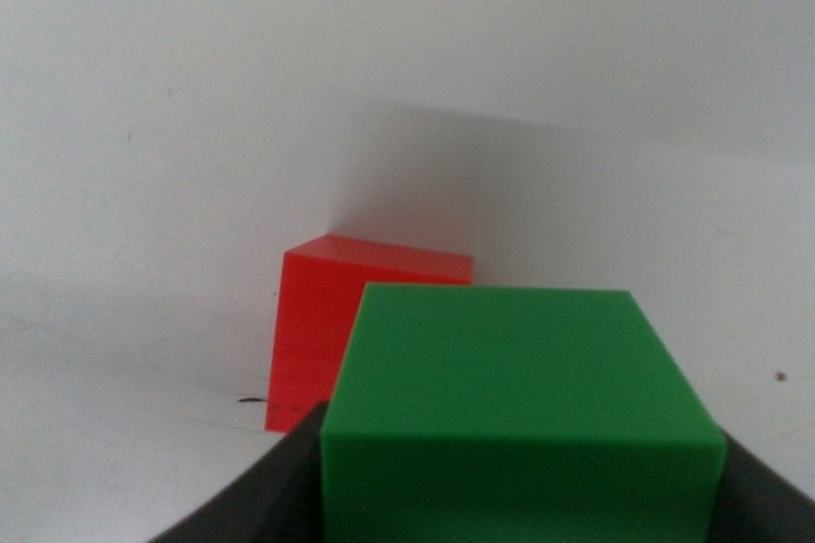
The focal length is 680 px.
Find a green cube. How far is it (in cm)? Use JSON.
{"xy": [519, 430], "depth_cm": 8.2}
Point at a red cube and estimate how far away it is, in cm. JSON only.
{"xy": [332, 264], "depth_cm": 17.5}
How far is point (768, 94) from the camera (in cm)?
21.5
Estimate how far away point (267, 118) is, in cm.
21.9
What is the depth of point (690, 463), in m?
0.096
